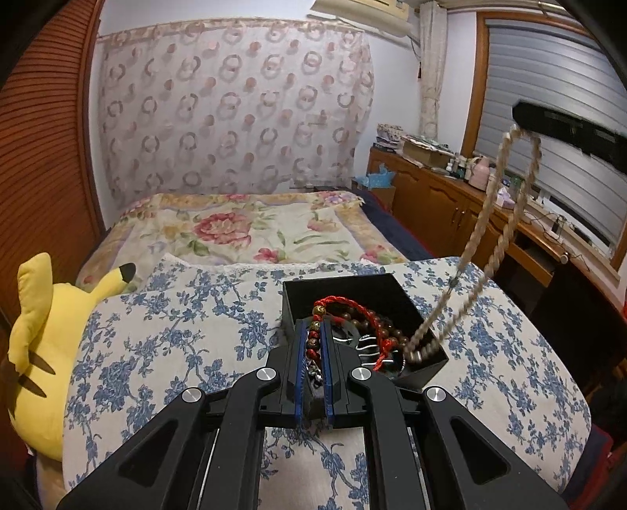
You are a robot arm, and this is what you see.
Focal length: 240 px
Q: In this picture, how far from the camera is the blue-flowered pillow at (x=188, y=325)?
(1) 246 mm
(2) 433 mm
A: (1) 246 mm
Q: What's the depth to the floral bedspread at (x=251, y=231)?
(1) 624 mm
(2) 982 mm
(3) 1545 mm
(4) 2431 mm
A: (2) 982 mm
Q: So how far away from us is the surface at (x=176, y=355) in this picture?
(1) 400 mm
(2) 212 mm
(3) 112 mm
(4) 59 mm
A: (2) 212 mm
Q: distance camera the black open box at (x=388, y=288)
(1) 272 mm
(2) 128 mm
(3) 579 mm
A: (1) 272 mm
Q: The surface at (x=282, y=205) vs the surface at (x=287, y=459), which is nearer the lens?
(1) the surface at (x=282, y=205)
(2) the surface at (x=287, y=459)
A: (2) the surface at (x=287, y=459)
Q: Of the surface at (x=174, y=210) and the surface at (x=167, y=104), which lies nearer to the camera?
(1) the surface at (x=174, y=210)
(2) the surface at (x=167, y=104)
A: (1) the surface at (x=174, y=210)
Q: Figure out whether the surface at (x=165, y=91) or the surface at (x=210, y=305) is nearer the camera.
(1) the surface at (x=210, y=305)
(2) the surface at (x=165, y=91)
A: (1) the surface at (x=210, y=305)
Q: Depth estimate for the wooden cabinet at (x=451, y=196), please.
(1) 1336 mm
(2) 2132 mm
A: (1) 1336 mm
